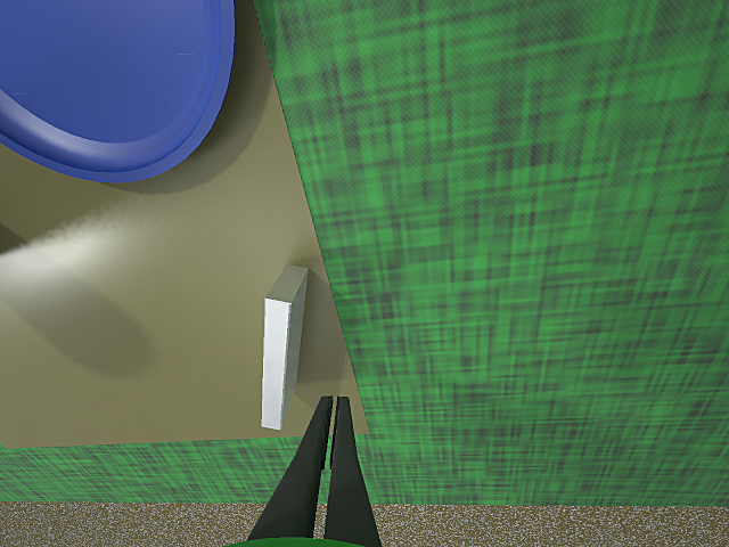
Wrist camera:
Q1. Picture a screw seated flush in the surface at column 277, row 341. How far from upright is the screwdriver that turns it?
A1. approx. 0 degrees

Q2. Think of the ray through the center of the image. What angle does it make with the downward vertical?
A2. approx. 30 degrees

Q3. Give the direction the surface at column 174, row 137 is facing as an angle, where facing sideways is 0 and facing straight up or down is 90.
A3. approx. 62 degrees

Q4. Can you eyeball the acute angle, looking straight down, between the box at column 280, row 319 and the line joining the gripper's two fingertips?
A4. approx. 81 degrees

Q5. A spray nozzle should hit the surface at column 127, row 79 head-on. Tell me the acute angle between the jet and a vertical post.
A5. approx. 0 degrees

